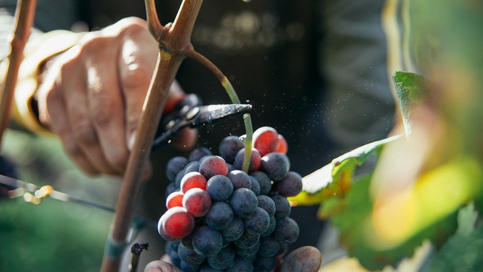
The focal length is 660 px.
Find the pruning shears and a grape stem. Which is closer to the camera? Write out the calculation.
Pruning shears: at (194, 117), depth ≈ 40.2 cm
Grape stem: at (233, 99), depth ≈ 33.6 cm
Comparison: 33.6 < 40.2
Closer to the camera: grape stem
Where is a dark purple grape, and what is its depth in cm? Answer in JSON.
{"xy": [207, 241], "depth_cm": 31.8}
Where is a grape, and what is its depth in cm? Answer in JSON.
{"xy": [175, 223], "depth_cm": 31.7}
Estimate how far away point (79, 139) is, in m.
0.570
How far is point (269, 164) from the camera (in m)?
0.348
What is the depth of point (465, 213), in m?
0.404
